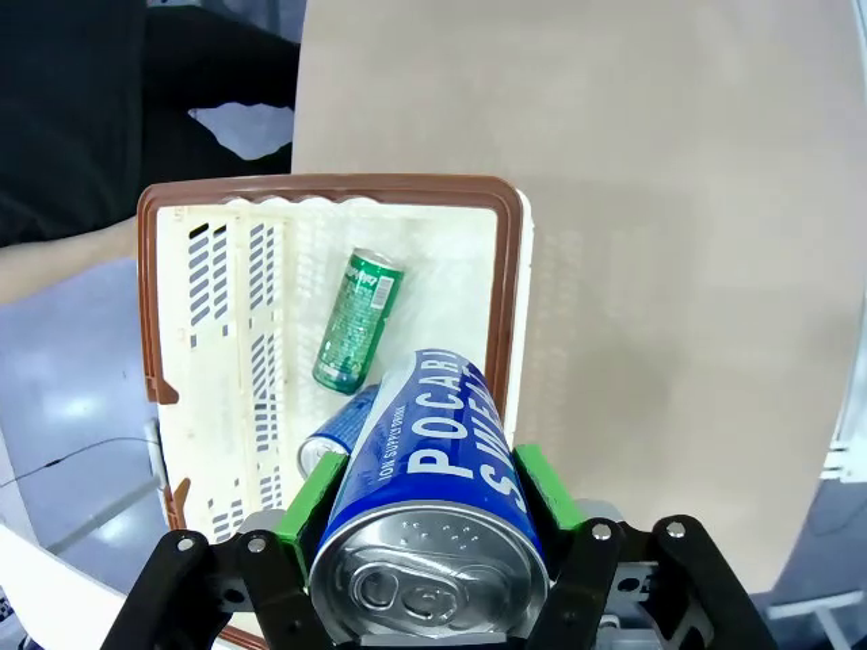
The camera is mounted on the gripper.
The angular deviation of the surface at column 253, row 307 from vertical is 2 degrees.
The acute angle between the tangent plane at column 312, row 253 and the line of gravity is 89 degrees.
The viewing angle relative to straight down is 17 degrees.
